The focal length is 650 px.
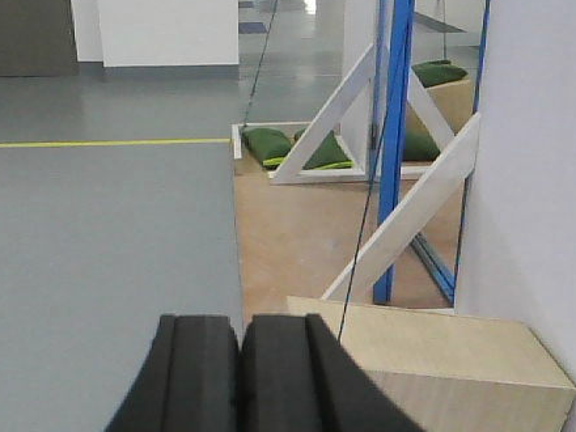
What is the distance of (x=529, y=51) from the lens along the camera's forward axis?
129.0 centimetres

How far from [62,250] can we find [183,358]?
2.198 meters

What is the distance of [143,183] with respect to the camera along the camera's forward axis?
107.35 inches

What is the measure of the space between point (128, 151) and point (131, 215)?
0.799 metres

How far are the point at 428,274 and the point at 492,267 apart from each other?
51.8 centimetres

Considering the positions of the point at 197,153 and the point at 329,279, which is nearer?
the point at 329,279

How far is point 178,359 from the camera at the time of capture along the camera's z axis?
0.099 meters

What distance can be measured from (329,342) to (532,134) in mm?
1286

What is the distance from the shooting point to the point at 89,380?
5.080 ft

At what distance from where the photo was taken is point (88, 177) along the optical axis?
2804 mm

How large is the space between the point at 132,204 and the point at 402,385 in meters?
1.651

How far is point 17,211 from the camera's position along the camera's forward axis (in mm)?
2462

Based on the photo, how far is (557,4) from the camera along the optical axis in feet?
3.872

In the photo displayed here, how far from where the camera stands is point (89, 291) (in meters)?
1.927

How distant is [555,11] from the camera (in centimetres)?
118.7

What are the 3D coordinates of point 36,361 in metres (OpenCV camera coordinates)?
(-0.635, 0.369, 1.606)

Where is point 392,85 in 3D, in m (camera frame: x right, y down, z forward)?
(0.250, -0.315, 1.572)

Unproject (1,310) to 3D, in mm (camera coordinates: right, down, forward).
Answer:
(-822, 274, 1820)

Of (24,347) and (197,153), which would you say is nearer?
(24,347)

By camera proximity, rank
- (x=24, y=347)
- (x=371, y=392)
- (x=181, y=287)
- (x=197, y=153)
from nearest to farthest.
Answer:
(x=371, y=392) < (x=24, y=347) < (x=181, y=287) < (x=197, y=153)

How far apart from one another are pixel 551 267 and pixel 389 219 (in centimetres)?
46.3

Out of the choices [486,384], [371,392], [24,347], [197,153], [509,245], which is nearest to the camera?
[371,392]

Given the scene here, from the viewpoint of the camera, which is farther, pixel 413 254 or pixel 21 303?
pixel 413 254
